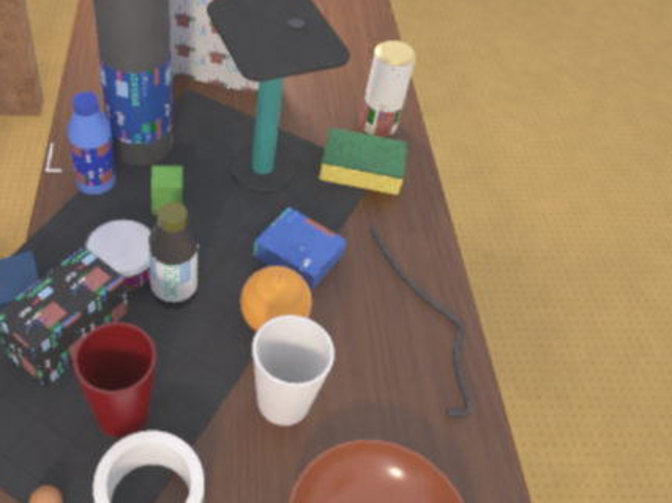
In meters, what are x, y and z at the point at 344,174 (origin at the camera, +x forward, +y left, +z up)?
(0.996, -0.010, 0.103)

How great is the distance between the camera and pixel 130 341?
0.71 meters

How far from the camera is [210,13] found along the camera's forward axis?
32.88 inches

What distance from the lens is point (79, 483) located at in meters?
0.71

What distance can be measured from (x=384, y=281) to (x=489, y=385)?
0.17 meters

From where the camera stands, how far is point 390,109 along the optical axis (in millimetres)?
1042

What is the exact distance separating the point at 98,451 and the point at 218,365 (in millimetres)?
153

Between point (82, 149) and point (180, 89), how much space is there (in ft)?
0.85

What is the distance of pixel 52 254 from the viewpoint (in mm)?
869

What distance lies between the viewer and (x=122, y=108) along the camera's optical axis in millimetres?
904

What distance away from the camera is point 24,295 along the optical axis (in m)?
0.74

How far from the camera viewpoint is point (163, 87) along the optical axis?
0.91 metres

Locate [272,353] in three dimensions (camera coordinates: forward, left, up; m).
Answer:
(0.777, 0.067, -0.104)

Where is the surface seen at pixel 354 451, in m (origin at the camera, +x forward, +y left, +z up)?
(0.750, -0.015, -0.191)

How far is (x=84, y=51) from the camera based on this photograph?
3.670 feet
